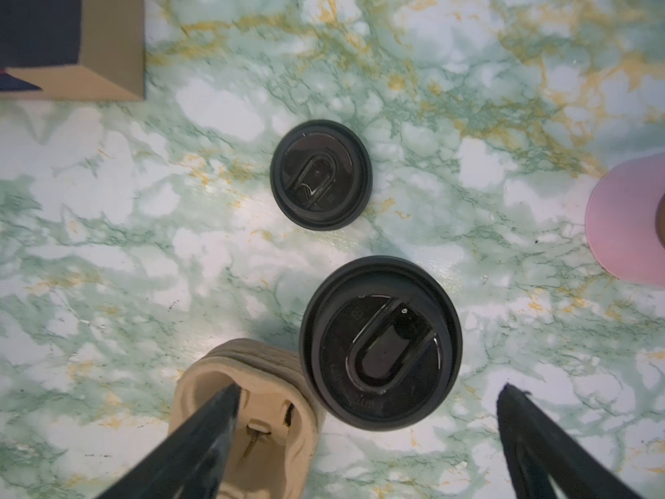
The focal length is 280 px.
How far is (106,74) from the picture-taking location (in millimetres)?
233

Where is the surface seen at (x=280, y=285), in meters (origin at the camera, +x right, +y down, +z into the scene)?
(-0.046, 0.031, 0.267)

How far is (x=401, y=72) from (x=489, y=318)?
0.225 m

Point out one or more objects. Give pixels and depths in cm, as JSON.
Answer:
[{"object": "pink cup", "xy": [618, 216], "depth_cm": 20.0}, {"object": "round black plastic lid", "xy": [380, 341], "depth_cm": 13.4}, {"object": "cardboard cup carrier", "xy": [264, 367], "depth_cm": 20.3}, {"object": "counter", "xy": [74, 259], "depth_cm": 28.6}]

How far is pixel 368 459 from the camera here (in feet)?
0.881

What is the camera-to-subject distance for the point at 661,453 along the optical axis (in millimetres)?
239

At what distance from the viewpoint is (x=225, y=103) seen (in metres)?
0.261

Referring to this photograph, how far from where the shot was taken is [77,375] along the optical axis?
0.961ft

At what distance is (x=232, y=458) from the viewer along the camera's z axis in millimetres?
226

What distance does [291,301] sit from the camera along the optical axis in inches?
10.50

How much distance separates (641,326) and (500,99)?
0.780 feet

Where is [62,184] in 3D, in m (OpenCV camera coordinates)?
(-0.246, -0.057, 0.282)

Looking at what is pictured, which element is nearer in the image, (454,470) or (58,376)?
(454,470)

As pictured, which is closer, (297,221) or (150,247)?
(297,221)

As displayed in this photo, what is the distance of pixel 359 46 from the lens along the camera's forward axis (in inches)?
9.66

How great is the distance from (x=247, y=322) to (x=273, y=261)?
59mm

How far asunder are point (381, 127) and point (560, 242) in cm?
19.1

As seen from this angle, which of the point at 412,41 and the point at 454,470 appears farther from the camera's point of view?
the point at 454,470
